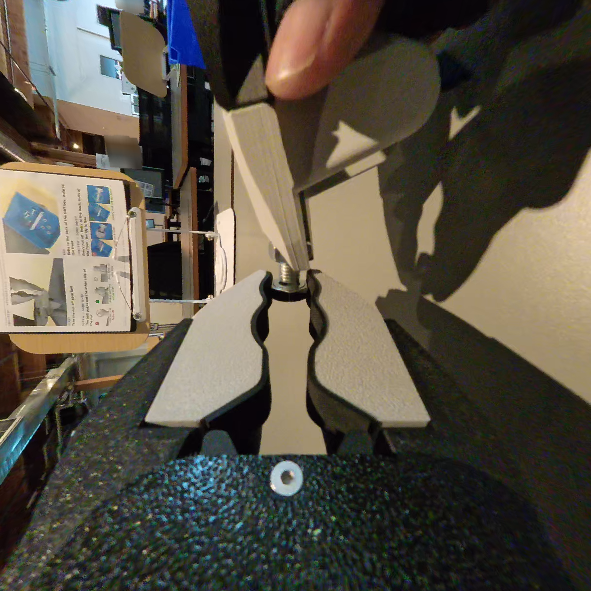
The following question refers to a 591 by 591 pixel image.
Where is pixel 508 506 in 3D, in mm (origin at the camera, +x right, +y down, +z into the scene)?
(40, 40, 51)

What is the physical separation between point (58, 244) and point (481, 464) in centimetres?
63.6

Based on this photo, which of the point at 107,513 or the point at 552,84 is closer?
the point at 107,513

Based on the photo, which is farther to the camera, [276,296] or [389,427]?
[276,296]

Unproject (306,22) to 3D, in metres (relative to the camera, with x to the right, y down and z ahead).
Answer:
(0.002, -0.057, 0.057)

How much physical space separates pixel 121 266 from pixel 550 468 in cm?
59.8

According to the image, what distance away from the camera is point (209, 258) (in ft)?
6.50

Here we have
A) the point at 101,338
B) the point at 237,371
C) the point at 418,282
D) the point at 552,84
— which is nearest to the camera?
the point at 237,371

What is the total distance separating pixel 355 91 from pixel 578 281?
9.6 cm

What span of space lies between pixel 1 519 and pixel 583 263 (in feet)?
21.99

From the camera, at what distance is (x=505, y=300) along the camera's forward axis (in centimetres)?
11.2

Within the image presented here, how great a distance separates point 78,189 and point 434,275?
0.59 metres

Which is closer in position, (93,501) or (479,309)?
(93,501)

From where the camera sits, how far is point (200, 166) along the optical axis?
1.78 m

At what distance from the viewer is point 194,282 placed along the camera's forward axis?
168.6 centimetres

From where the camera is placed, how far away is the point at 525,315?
0.11m

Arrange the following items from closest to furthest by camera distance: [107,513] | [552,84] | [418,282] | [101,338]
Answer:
[107,513] < [552,84] < [418,282] < [101,338]

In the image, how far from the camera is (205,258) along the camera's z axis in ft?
6.52

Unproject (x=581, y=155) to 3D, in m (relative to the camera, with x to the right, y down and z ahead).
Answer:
(0.095, -0.047, 0.092)

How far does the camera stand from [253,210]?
38.3 centimetres

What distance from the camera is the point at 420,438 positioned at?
61mm

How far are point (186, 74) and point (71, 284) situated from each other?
162.3 cm

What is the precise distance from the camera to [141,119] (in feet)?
6.65
